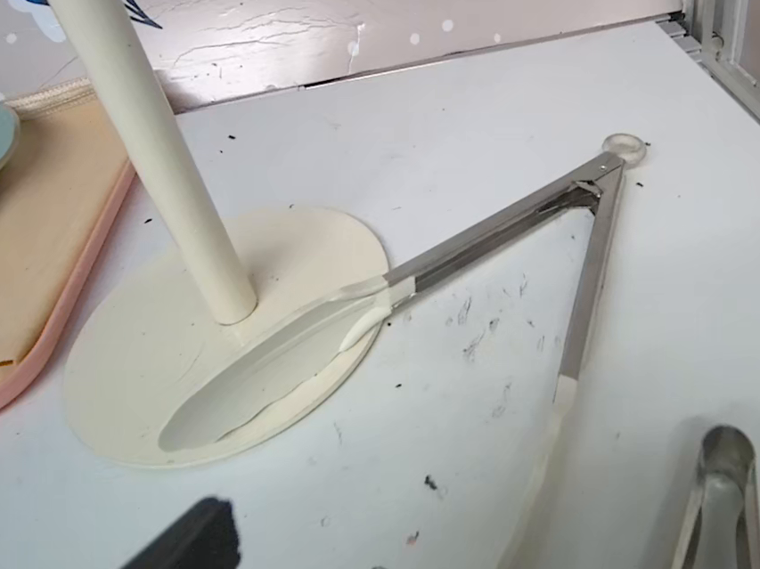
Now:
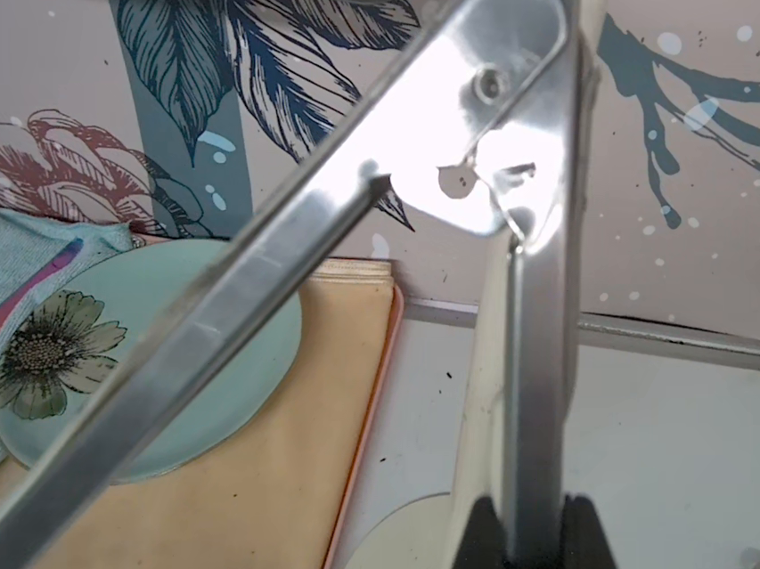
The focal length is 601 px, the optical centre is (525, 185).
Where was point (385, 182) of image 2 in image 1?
moved
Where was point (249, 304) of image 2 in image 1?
moved
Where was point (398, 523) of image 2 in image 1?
[169, 257]
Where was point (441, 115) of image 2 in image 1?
moved
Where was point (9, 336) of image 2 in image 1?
out of view
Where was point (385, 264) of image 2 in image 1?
hidden
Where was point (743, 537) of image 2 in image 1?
[599, 141]
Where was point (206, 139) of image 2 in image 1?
out of view
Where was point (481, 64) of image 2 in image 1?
moved
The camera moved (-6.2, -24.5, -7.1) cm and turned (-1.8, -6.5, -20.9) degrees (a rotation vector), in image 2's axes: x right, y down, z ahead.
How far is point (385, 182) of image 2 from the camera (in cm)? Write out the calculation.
In image 1: it moved, so can't triangulate
Estimated depth ~ 7.8 cm
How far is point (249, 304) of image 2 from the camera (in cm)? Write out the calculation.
In image 1: it moved, so can't triangulate
Estimated depth ~ 8.0 cm
